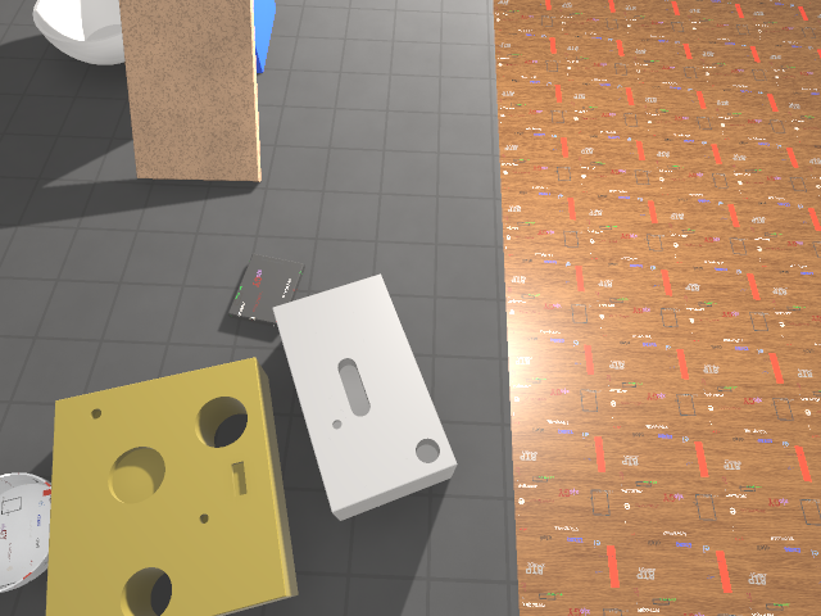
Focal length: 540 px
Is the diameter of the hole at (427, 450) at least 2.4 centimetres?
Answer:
no
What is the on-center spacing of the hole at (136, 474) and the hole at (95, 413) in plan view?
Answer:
~5.1 centimetres
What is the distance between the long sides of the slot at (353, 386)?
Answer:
~1.2 centimetres
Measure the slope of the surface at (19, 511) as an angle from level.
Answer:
~0 deg
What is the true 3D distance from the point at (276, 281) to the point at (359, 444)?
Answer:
~16.3 centimetres
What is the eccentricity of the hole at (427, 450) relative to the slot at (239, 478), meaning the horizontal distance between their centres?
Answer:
~11.7 centimetres
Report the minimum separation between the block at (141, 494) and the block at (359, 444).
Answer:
~2.1 centimetres
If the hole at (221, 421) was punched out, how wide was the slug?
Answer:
~3.3 centimetres
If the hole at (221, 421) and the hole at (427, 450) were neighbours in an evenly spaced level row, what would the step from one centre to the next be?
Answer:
~13.3 centimetres
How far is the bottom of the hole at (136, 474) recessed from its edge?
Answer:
~0.5 centimetres
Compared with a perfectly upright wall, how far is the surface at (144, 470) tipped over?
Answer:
~90 deg
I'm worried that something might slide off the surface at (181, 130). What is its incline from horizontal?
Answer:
~42 deg
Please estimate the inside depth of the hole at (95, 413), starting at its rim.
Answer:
~0.5 centimetres
